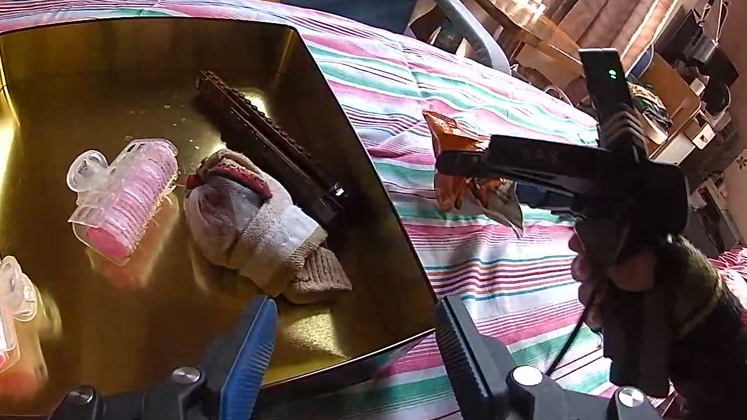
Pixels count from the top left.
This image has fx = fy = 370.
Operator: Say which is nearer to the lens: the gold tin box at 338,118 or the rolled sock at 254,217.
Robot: The rolled sock.
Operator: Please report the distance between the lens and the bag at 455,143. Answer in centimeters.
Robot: 27.5 centimeters.
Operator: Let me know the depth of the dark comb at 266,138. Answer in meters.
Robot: 0.240 meters.
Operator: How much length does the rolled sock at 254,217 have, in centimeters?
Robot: 9.3 centimeters.
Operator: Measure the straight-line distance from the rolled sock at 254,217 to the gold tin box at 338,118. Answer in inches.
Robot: 4.0 inches.
